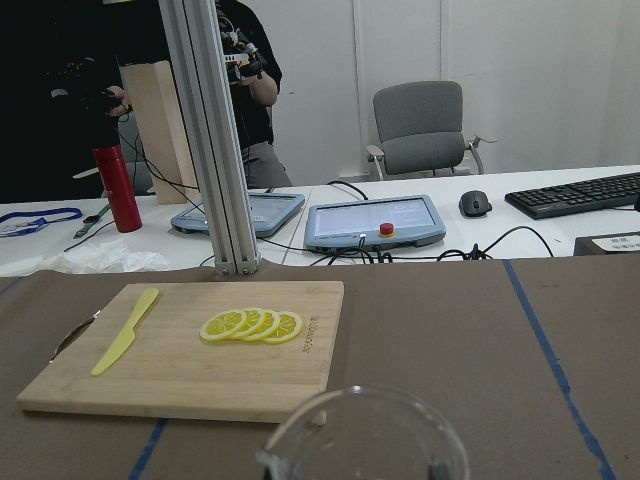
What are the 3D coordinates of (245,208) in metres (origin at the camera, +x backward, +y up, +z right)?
(-0.665, 0.043, -0.109)

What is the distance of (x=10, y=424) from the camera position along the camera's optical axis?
18.99 inches

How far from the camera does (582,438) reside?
39.7 centimetres

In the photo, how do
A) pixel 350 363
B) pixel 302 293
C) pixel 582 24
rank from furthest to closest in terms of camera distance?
pixel 582 24 > pixel 302 293 > pixel 350 363

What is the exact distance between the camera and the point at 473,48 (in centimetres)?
230.8

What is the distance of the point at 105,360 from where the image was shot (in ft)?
1.74

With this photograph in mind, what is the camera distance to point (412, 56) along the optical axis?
234.6 centimetres

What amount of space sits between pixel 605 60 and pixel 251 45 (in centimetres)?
192.5

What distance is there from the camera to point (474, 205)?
3.523ft

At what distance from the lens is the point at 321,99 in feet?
8.14

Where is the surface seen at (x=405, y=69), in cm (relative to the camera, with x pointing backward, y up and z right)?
(-237.5, 86.8, 43.2)

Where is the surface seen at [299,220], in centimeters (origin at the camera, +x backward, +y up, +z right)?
(-115.8, 4.5, -5.5)

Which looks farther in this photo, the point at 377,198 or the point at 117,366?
the point at 377,198

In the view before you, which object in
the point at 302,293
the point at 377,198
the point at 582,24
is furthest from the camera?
the point at 582,24

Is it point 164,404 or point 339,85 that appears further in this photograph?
point 339,85

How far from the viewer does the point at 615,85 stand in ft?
7.62

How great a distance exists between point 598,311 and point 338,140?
83.74 inches

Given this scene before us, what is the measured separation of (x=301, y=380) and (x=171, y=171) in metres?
1.02

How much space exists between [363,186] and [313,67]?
4.349 ft

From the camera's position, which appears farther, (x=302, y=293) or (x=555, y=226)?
(x=555, y=226)

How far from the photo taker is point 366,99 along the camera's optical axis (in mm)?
2457

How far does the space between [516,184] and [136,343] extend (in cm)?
103.3

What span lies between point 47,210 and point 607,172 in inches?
64.55
